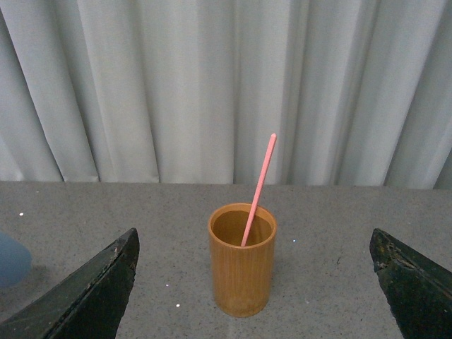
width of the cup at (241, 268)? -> Approx. 74 millimeters
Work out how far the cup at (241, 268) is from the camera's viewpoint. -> Approx. 322 millimeters
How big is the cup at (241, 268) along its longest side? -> Approx. 148 millimeters
